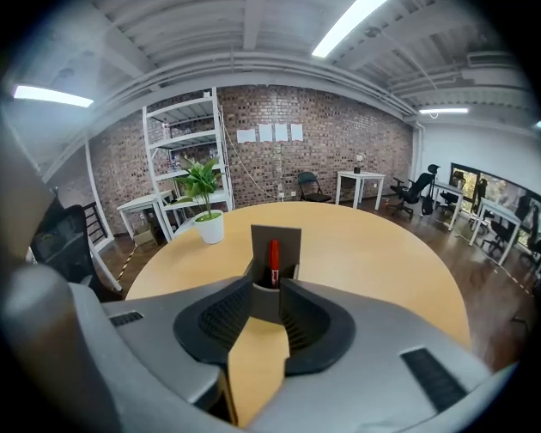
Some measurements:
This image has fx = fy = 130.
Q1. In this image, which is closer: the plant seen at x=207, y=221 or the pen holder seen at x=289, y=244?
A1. pen holder

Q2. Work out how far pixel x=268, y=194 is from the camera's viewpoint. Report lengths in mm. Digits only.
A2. 2252

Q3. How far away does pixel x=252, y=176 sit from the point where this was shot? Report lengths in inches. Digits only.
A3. 81.6

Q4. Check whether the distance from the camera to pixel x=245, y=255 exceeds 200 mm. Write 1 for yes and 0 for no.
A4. 1

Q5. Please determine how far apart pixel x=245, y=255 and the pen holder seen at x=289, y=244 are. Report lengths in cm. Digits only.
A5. 22.0

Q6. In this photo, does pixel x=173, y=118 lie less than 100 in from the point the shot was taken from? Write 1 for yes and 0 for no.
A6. 1

